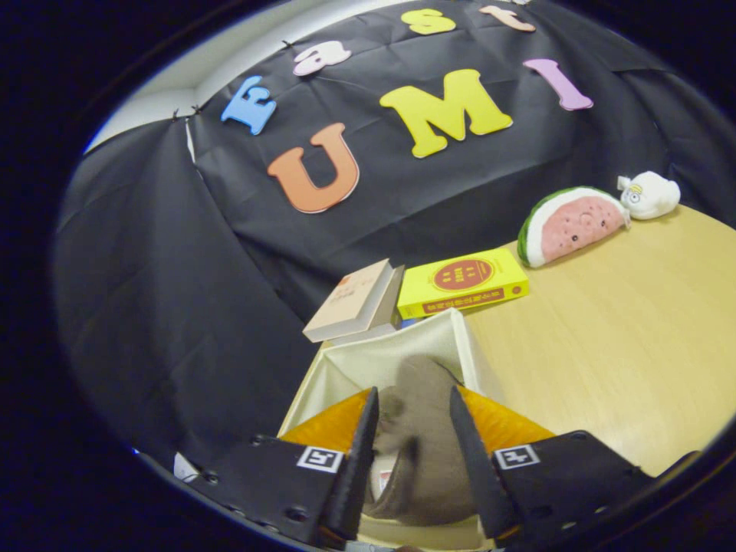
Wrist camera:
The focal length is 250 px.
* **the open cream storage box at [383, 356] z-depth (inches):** 10.6
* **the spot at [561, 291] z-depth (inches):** 13.3
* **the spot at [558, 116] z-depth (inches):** 17.4
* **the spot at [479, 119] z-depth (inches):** 21.8
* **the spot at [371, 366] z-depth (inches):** 11.1
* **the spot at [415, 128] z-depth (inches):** 24.8
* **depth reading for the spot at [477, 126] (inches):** 22.5
